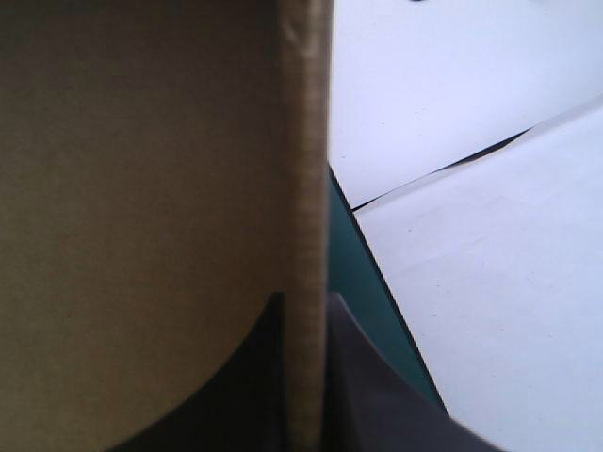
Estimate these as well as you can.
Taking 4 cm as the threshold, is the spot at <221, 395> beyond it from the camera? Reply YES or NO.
YES
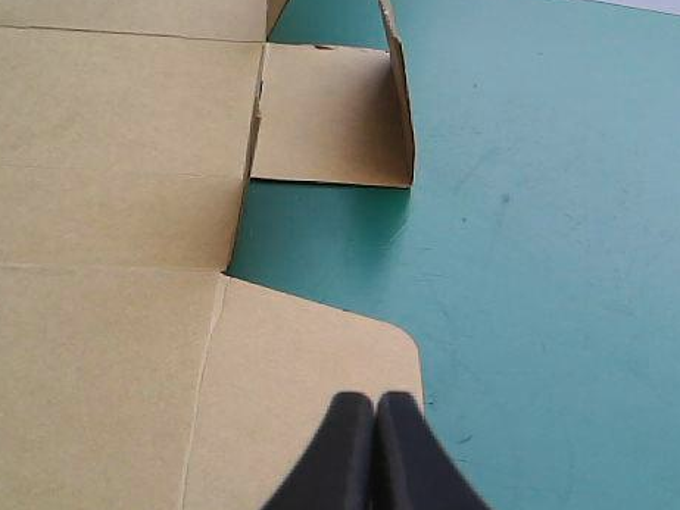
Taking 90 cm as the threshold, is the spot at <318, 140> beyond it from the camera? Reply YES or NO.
NO
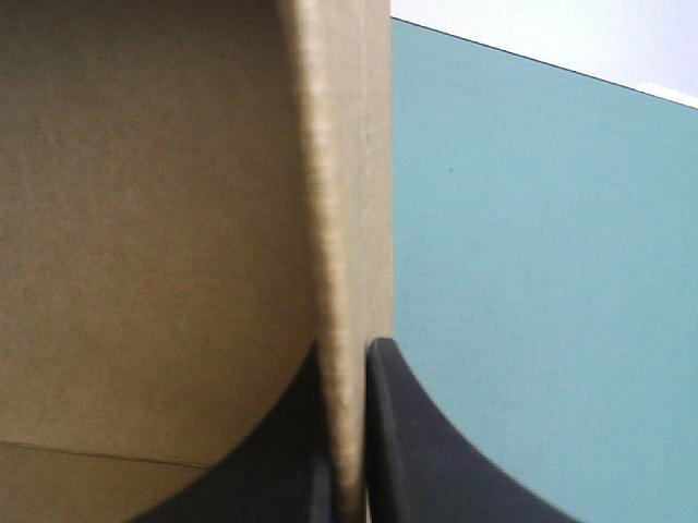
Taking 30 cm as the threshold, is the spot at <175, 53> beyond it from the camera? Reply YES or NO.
NO
